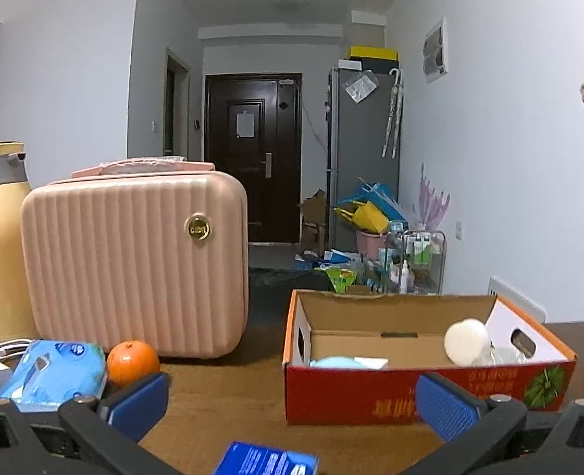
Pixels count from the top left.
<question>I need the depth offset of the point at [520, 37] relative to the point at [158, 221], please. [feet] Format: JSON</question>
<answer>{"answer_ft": 2.4}</answer>
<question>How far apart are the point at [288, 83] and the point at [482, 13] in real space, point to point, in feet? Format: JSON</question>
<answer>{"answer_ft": 10.9}</answer>
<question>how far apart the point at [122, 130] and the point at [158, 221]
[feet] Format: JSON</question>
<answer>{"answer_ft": 7.8}</answer>
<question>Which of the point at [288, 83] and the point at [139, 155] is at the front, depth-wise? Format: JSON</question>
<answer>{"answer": "point at [139, 155]"}</answer>
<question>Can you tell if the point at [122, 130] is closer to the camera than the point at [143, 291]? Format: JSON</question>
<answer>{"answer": false}</answer>
